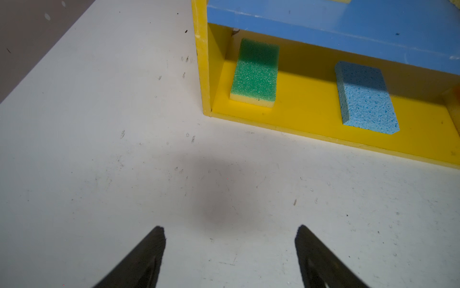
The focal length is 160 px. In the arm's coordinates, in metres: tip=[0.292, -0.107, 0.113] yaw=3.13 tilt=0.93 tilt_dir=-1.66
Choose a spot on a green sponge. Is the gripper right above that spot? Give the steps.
Green sponge: pixel (256, 72)
Where the gripper would land: (219, 229)
Error right in the picture ~ 0.049 m
Error up in the picture ~ 0.204 m
Picture right, in the arm's axes = (cos(yaw), sin(yaw)) = (cos(3.13), sin(3.13)) = (-1.000, 0.012)
Picture up, in the arm's axes = (-sin(yaw), cos(yaw)) = (-0.012, -1.000)
Move = error right * picture right + error up * picture up = 0.049 * (-1.000, 0.012) + 0.204 * (-0.012, -1.000) = (-0.051, -0.203) m
New position = tip + move = (0.292, -0.107) + (-0.051, -0.203) = (0.241, -0.310) m
Distance to move = sqrt((-0.051)**2 + (-0.203)**2) = 0.209 m
Lined up (within 0.02 m)? 0.209 >= 0.02, so no
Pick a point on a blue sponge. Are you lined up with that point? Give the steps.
Blue sponge: pixel (366, 105)
Where the gripper would land: (219, 229)
Error right in the picture ~ 0.220 m
Error up in the picture ~ 0.160 m
Picture right, in the arm's axes = (cos(yaw), sin(yaw)) = (cos(3.13), sin(3.13)) = (-1.000, 0.012)
Picture up, in the arm's axes = (-sin(yaw), cos(yaw)) = (-0.012, -1.000)
Move = error right * picture right + error up * picture up = 0.220 * (-1.000, 0.012) + 0.160 * (-0.012, -1.000) = (-0.222, -0.157) m
New position = tip + move = (0.292, -0.107) + (-0.222, -0.157) = (0.070, -0.264) m
Distance to move = sqrt((-0.222)**2 + (-0.157)**2) = 0.272 m
Lined up (within 0.02 m)? 0.272 >= 0.02, so no
